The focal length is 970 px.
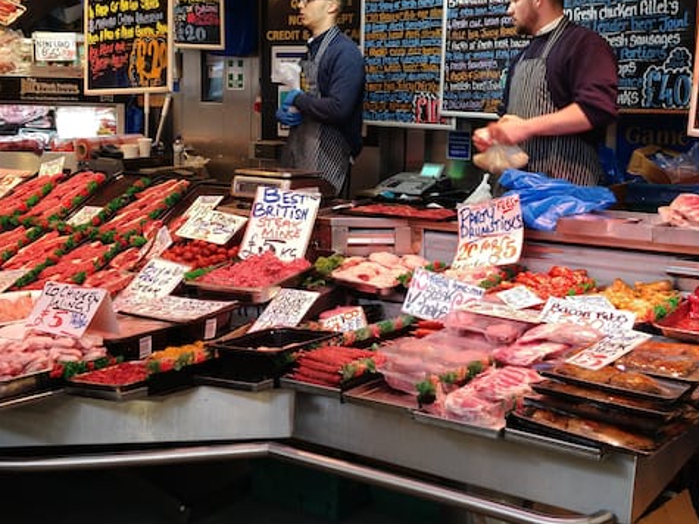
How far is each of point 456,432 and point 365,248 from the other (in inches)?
78.5

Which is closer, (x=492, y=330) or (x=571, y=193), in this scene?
(x=492, y=330)

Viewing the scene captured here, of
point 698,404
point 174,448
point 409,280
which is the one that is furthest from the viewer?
point 409,280

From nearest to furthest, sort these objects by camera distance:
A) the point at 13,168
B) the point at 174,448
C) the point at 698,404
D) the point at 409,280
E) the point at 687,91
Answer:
1. the point at 698,404
2. the point at 174,448
3. the point at 409,280
4. the point at 687,91
5. the point at 13,168

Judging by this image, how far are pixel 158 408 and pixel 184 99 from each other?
8.16m

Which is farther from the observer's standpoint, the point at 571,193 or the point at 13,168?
the point at 13,168

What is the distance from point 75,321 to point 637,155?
14.5ft

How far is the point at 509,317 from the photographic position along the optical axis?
3.97 meters

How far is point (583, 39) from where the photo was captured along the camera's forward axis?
5.12 metres

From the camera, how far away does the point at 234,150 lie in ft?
36.3

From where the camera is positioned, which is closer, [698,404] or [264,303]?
[698,404]

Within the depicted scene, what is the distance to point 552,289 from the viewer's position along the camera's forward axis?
4.31 meters

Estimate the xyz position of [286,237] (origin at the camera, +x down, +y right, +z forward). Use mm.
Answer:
(-131, -334, 5181)

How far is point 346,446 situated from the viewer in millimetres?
3580

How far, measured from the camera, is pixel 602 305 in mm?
3984

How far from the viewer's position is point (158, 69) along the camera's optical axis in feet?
26.5

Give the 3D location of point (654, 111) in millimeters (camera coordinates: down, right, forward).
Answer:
(-1111, 2250, 7011)

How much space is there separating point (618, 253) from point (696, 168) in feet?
8.61

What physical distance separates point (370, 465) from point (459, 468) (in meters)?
0.85

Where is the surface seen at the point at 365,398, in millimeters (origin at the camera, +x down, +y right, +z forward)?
(476, 59, 3459)

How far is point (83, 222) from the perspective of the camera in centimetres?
627

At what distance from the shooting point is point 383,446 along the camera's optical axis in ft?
11.4

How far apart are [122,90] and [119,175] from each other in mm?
1714
